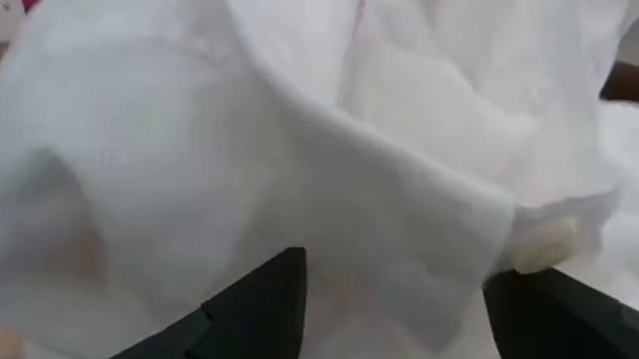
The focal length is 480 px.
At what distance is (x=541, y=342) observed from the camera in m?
0.08

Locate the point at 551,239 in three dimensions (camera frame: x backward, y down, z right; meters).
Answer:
(-0.082, 0.011, 0.042)

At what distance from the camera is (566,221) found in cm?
8.1

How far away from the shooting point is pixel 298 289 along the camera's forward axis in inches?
3.56

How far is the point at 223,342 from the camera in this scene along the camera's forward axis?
6.3 centimetres

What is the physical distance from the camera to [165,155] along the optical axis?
10.3 centimetres

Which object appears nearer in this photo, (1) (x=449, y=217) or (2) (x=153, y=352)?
(2) (x=153, y=352)

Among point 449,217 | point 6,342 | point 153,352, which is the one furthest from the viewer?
point 6,342

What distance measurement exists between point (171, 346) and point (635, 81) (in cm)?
71.9

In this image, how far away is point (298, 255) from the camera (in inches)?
3.75

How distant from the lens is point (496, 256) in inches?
3.29

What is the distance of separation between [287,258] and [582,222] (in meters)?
0.06

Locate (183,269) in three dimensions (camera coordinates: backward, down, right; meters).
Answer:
(-0.109, 0.020, -0.030)

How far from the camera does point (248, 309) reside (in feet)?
0.24

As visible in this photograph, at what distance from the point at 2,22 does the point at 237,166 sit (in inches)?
8.70

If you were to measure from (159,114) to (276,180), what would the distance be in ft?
0.10

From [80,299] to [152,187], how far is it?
40 millimetres

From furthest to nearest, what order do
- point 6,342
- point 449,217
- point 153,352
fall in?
point 6,342 > point 449,217 > point 153,352

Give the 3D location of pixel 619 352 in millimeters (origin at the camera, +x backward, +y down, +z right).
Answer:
(-58, 22, 38)

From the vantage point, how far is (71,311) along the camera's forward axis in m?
0.12

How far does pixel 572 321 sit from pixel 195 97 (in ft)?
0.28
